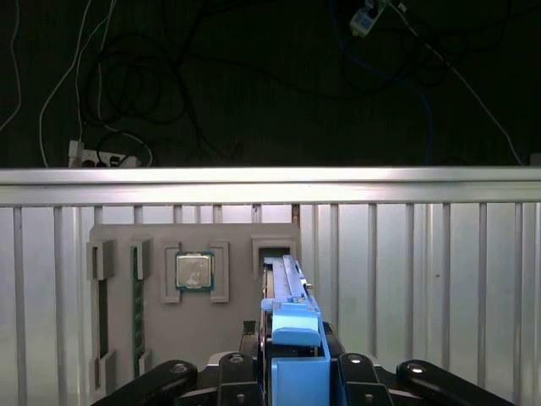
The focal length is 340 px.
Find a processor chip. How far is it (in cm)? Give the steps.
Location: (194, 266)
Edge pixels: (176, 271), (212, 271)
Span in the image = 212 - 176 = 36 px
True span ~ 3.5 cm
Distance = focal length * true span / span in the image = 340 * 3.5 / 36 = 33.1 cm
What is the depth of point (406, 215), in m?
0.348
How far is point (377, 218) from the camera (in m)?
0.347
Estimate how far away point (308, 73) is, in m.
1.167
